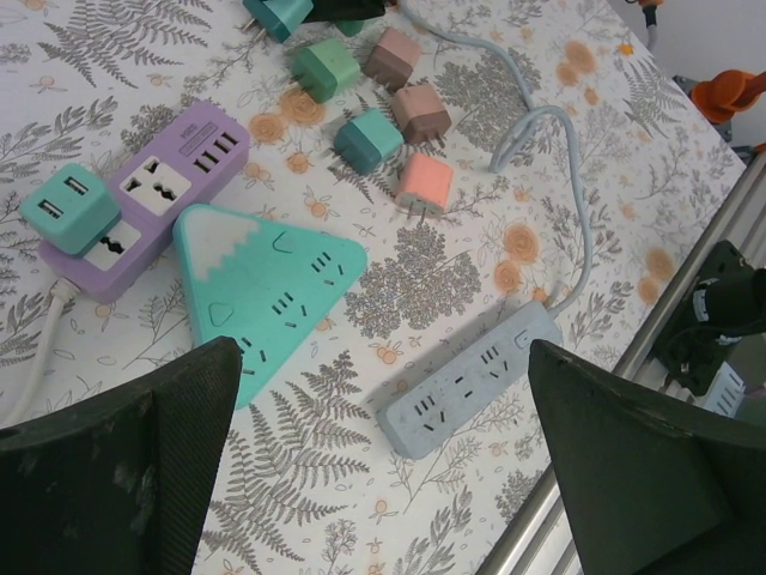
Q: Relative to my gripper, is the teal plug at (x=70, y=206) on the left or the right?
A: Left
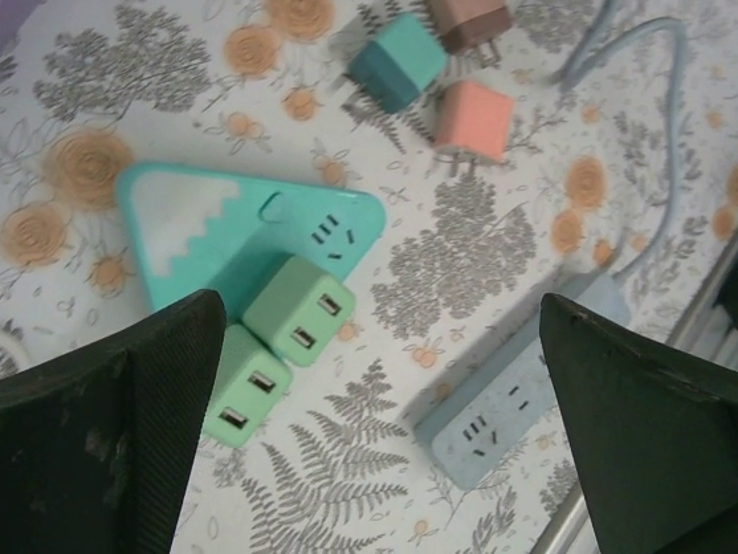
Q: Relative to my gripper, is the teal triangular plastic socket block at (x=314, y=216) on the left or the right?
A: Left
